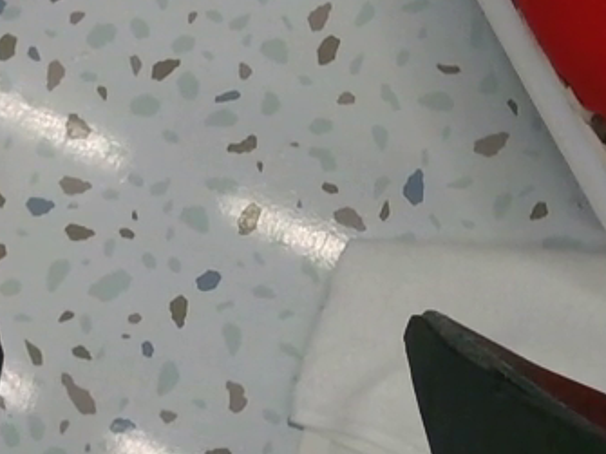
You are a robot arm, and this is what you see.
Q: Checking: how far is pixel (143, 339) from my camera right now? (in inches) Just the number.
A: 17.1
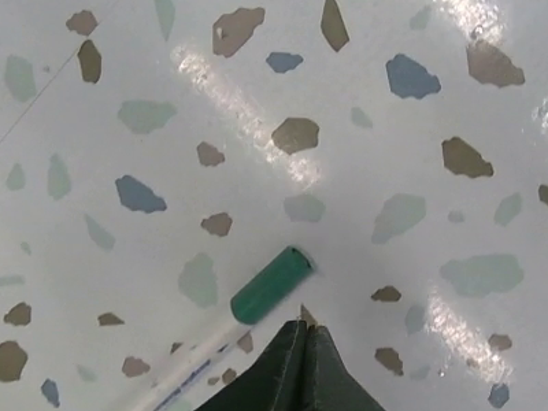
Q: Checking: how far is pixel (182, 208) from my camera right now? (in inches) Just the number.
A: 7.7
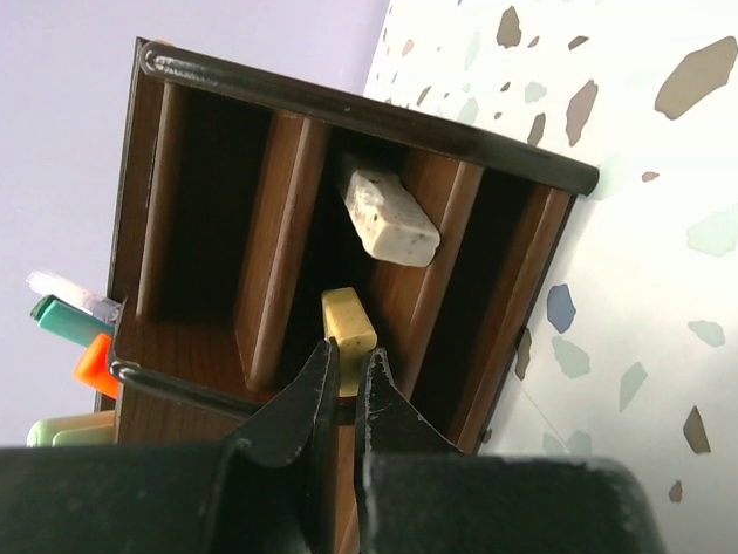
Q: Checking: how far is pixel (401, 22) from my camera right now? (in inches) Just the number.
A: 12.9
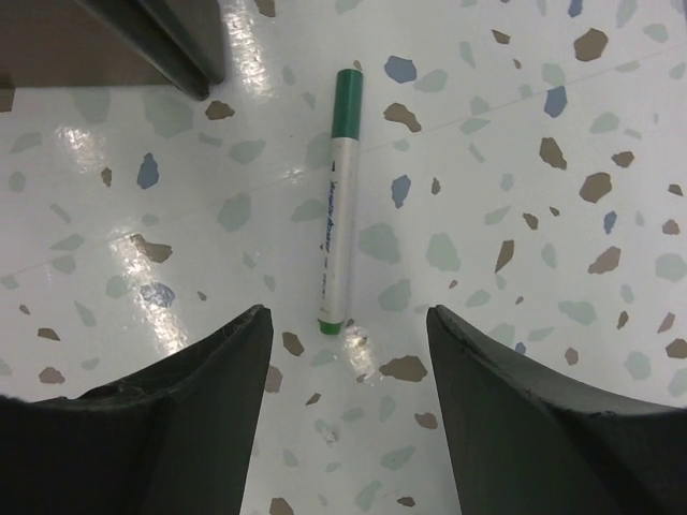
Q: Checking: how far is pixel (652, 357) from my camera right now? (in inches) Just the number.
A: 9.4
